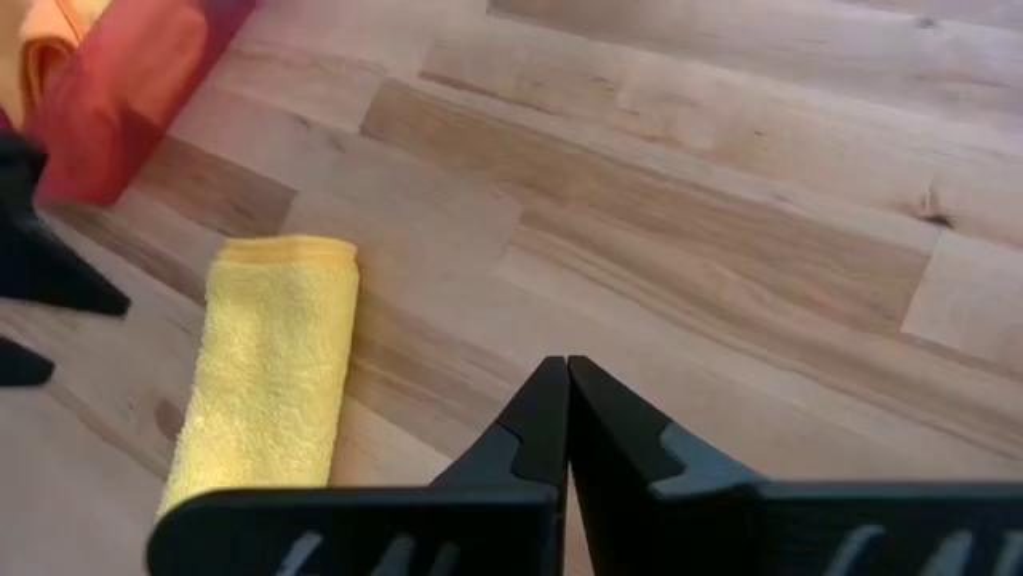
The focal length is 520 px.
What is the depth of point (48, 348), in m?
0.342
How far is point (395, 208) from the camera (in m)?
0.284
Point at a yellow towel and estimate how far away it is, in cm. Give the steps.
Location: (282, 287)
Edge pixels: (198, 366), (341, 397)
Size in pixels = √((341 − 198)² + (397 − 366)²) = 146 px
Physical size ≈ 7.6 cm
Depth = focal length × physical size / size in pixels = 520 × 7.6 / 146 = 27.1 cm
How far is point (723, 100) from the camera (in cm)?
24.3
